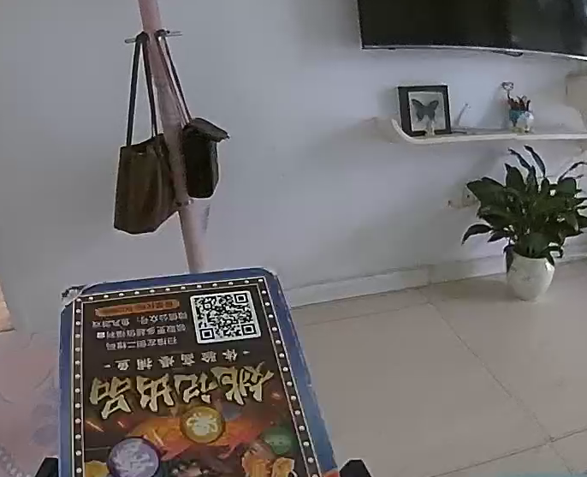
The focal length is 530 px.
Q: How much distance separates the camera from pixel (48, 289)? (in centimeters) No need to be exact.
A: Approximately 171 centimeters.
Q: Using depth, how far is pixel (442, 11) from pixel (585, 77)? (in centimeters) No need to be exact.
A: It comes to 70 centimeters.
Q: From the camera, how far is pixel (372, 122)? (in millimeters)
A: Estimated at 1774 millimeters.
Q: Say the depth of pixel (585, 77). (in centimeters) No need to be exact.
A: Pixel (585, 77) sits about 184 centimeters away.
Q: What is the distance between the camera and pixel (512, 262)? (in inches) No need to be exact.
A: Depth: 73 inches.
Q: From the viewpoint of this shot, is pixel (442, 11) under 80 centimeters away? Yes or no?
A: no
